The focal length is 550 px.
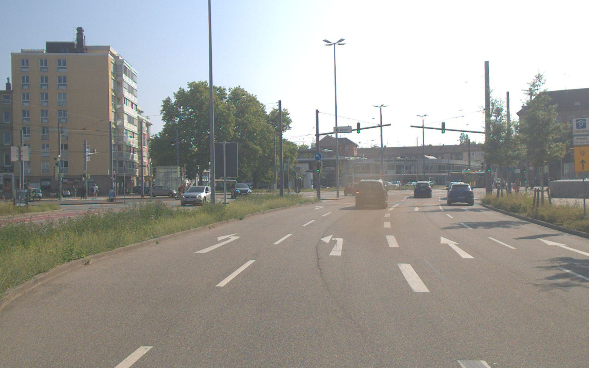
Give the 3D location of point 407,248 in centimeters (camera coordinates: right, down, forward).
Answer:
(271, 147, 1312)

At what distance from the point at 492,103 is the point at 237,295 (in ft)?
106

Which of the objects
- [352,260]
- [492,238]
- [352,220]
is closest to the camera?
[352,260]

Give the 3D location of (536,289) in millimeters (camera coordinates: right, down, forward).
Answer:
(3650, 1517, 8212)

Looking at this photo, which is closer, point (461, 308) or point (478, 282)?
point (461, 308)

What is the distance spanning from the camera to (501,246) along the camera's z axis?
44.8 feet

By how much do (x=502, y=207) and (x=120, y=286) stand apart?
1070 inches

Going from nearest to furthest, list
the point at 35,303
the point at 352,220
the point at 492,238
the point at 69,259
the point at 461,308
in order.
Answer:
the point at 461,308
the point at 35,303
the point at 69,259
the point at 492,238
the point at 352,220

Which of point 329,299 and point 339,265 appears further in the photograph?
point 339,265

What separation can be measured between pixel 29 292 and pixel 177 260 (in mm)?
3461

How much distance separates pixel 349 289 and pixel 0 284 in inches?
184

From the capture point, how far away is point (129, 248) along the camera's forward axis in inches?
488

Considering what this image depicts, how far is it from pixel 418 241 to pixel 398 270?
5066 mm

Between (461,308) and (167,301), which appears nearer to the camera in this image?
(461,308)

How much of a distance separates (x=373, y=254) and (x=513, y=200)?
19.8 metres

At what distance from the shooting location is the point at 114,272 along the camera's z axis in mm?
9477

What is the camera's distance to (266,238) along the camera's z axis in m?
15.4

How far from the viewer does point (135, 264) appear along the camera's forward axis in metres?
10.4

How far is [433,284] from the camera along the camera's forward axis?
8.37 m

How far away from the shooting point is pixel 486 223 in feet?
70.1

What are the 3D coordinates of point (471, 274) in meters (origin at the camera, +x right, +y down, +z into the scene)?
(3.05, 1.49, 9.40)

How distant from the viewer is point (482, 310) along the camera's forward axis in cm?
675

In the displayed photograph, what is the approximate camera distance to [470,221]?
22.7 m
